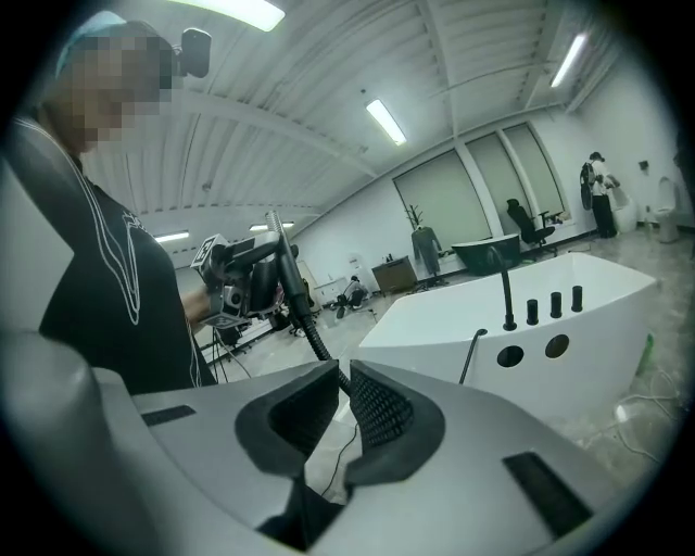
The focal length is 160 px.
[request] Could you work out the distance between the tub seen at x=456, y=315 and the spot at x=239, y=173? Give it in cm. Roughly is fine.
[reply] ~293cm
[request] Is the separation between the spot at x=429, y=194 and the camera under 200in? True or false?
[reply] True
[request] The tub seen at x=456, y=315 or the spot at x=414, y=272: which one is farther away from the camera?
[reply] The spot at x=414, y=272
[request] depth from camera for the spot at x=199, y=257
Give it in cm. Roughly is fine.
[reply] ~23cm
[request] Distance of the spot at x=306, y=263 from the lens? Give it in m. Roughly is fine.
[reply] ~5.30m
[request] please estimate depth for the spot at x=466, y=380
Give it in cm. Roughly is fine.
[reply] ~53cm
